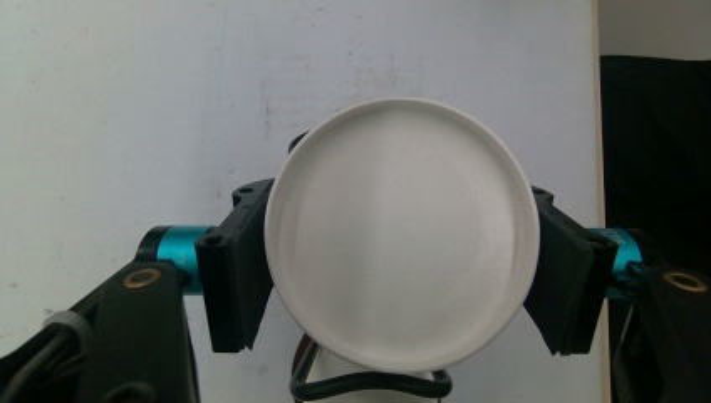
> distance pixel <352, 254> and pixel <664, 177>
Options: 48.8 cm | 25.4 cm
48.8 cm
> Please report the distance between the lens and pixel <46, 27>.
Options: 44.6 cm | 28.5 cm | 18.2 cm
28.5 cm
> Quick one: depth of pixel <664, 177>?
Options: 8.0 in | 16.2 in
16.2 in
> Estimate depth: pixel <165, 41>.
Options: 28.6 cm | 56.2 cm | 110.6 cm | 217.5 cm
28.6 cm
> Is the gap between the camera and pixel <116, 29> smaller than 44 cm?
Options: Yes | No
Yes
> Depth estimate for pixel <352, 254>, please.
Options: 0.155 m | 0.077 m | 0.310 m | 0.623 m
0.077 m
